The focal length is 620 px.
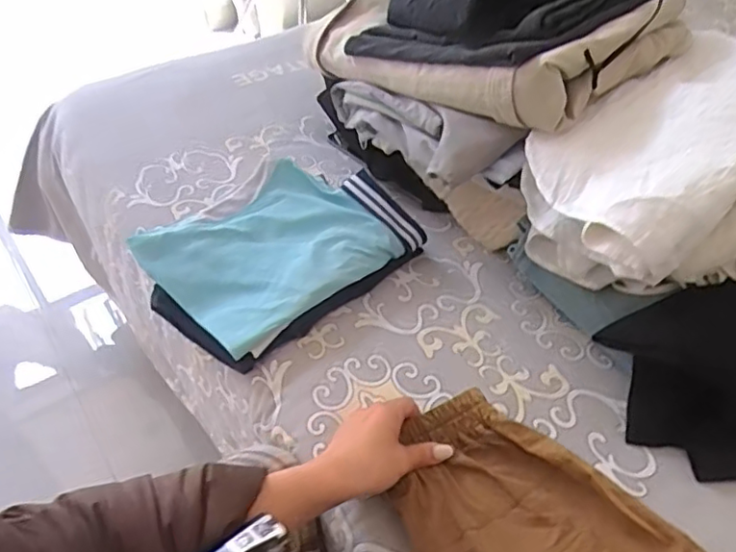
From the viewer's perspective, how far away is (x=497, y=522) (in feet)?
1.75

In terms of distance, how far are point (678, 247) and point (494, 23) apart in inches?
13.69

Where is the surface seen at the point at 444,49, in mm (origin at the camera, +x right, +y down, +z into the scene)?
(90, -265, 724)

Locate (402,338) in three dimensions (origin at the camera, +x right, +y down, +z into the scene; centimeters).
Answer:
(4.0, 7.1, 70.8)

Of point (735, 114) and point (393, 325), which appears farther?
point (393, 325)

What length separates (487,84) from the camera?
674mm

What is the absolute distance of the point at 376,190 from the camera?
2.641 feet

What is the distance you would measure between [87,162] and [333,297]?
678 mm

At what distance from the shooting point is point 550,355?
0.69 meters

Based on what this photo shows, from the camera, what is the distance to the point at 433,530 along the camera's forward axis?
523mm

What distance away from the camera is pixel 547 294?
711 millimetres

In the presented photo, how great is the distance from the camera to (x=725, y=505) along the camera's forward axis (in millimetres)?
566

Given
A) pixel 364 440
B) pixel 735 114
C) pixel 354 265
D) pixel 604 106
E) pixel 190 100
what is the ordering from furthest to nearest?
pixel 190 100 > pixel 354 265 > pixel 604 106 > pixel 735 114 > pixel 364 440

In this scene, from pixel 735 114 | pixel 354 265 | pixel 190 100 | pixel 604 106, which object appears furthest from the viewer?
pixel 190 100

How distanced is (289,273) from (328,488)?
30.8cm

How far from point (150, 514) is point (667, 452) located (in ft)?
1.54

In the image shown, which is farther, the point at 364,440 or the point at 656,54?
the point at 656,54

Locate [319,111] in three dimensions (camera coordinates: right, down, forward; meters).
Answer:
(-0.084, -0.289, 1.095)

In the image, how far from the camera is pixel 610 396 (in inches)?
25.57

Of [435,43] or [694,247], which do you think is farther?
[435,43]

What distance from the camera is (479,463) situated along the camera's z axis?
0.57m

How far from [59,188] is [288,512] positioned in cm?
95.4

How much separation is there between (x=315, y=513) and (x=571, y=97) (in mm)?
490
